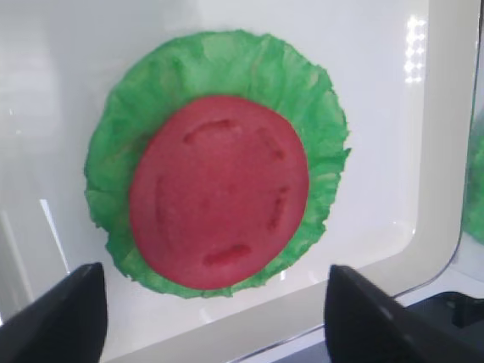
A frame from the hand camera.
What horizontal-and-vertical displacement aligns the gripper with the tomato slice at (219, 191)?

Right by 0.002 m, up by 0.004 m

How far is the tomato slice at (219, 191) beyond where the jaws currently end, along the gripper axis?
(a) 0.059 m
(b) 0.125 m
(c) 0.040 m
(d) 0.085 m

a

